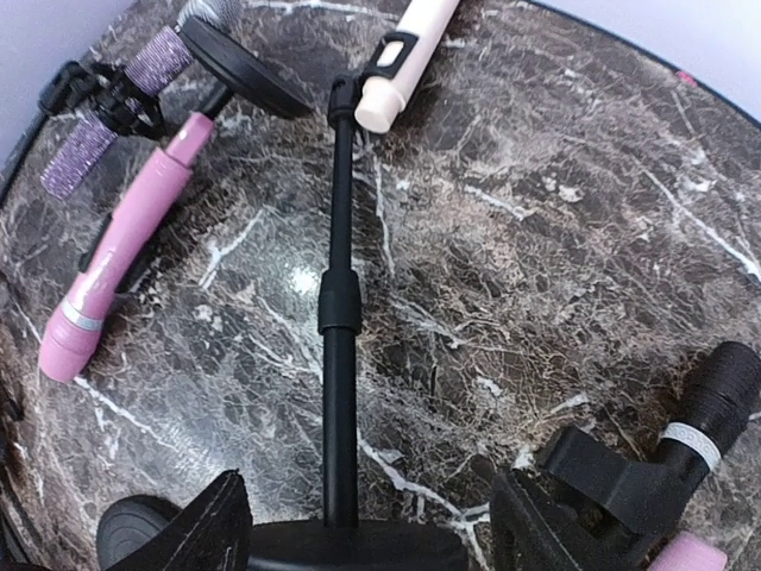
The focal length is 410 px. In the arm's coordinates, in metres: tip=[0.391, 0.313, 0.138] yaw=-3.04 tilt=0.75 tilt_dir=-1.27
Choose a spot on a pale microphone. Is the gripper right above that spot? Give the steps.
Pale microphone: pixel (392, 76)
Spot straight below the gripper: (413, 443)
Gap right in the picture ~ -0.001 m
Gap up in the picture ~ 0.218 m
Picture right, in the arm's axes = (cos(yaw), sin(yaw)) = (cos(-3.04), sin(-3.04)) = (-0.995, -0.101)
Picture up, in the arm's axes = (-sin(yaw), cos(yaw)) = (0.101, -0.995)
Move = gap right * picture right + gap up * picture up = -0.001 * (-0.995, -0.101) + 0.218 * (0.101, -0.995) = (0.023, -0.217) m
Target = tip + move = (0.391, 0.313) + (0.023, -0.217) = (0.414, 0.096) m
Distance to move = sqrt(0.023**2 + (-0.217)**2) = 0.218 m
Lined up (within 0.02 m)? 0.218 >= 0.02, so no
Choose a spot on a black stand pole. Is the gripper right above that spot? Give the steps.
Black stand pole: pixel (339, 290)
Spot straight below the gripper: (413, 443)
Gap right in the picture ~ -0.032 m
Gap up in the picture ~ 0.079 m
Picture right, in the arm's axes = (cos(yaw), sin(yaw)) = (cos(-3.04), sin(-3.04)) = (-0.995, -0.101)
Picture up, in the arm's axes = (-sin(yaw), cos(yaw)) = (0.101, -0.995)
Move = gap right * picture right + gap up * picture up = -0.032 * (-0.995, -0.101) + 0.079 * (0.101, -0.995) = (0.040, -0.075) m
Target = tip + move = (0.391, 0.313) + (0.040, -0.075) = (0.431, 0.238) m
Distance to move = sqrt(0.040**2 + (-0.075)**2) = 0.085 m
Lined up (within 0.02 m)? 0.085 >= 0.02, so no
